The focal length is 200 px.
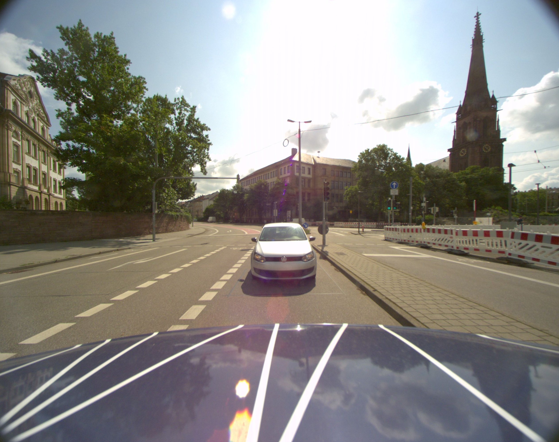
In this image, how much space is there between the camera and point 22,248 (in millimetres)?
11956

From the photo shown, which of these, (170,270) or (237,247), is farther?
(237,247)

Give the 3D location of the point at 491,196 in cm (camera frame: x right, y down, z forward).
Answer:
(6329, -723, 6130)

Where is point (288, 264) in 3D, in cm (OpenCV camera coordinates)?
(20, 101, 462)

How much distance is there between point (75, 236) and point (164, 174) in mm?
9653

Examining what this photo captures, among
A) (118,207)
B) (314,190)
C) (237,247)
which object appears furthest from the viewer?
(314,190)

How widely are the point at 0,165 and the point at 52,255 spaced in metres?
29.8

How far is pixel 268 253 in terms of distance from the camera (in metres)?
4.97

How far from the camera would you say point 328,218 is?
180 ft

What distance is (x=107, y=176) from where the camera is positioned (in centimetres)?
2156

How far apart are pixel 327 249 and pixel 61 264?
11.7 m

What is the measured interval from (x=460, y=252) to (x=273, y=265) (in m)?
9.30

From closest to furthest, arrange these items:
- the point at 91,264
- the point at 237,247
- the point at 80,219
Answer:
the point at 91,264 → the point at 237,247 → the point at 80,219

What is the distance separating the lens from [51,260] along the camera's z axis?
874 centimetres

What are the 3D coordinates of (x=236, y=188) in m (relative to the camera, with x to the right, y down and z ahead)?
(-17.02, -12.45, 78.44)

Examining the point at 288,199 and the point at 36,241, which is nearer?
the point at 36,241

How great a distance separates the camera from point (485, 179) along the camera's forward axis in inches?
2455

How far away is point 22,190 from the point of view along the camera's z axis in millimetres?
28214

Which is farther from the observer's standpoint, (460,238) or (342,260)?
(460,238)

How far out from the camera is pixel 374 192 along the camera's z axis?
157 feet

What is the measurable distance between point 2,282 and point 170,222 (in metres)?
19.9

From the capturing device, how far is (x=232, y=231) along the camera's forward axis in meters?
29.3

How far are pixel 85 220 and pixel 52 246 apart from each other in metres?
3.52
